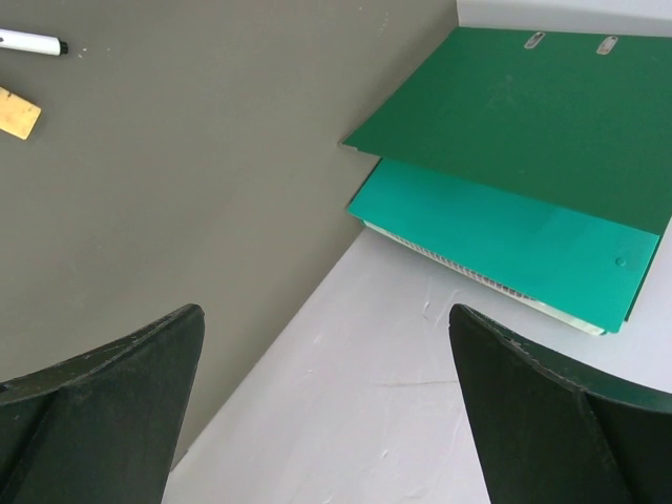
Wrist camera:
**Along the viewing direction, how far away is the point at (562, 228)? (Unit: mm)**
443 millimetres from the camera.

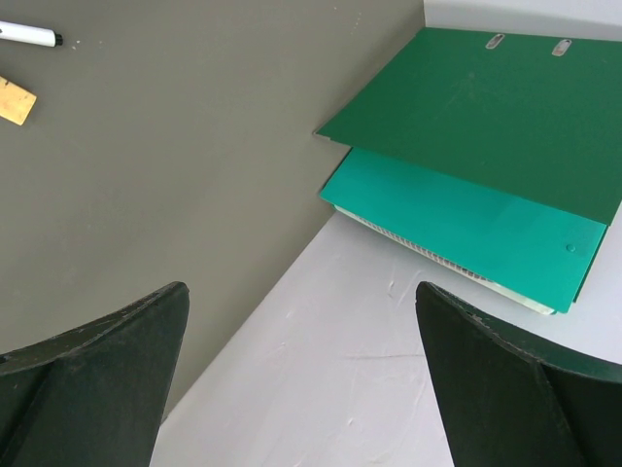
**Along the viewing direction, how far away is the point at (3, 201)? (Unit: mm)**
260 millimetres from the camera.

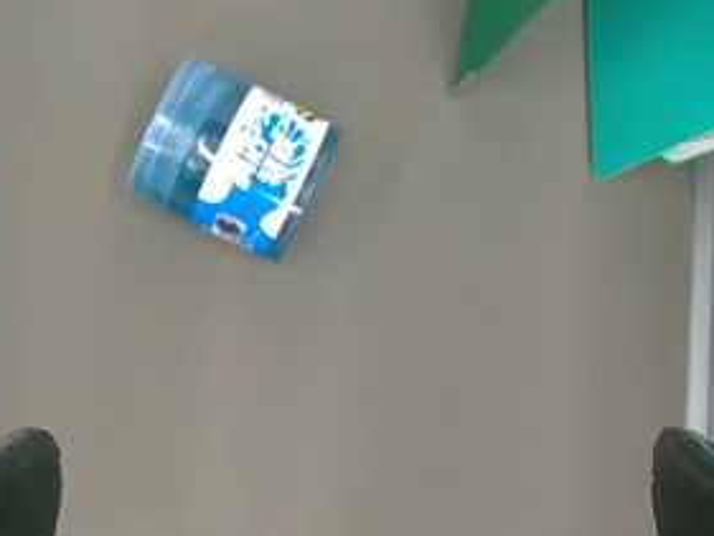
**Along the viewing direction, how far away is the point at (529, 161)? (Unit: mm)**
501 millimetres from the camera.

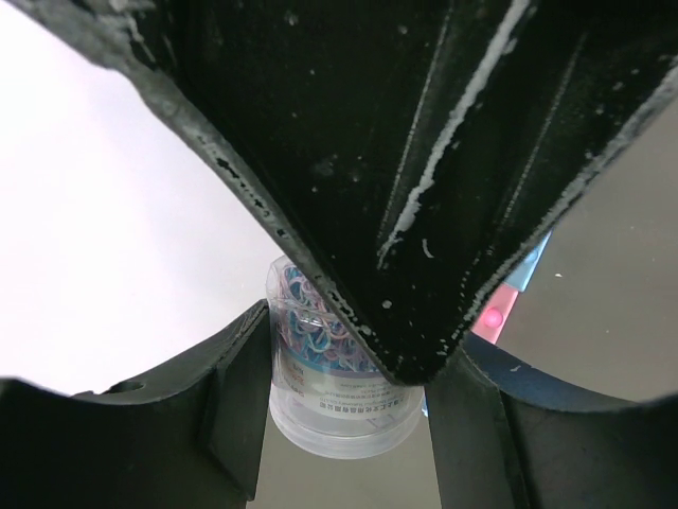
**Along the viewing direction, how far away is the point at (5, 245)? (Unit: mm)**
453 millimetres from the camera.

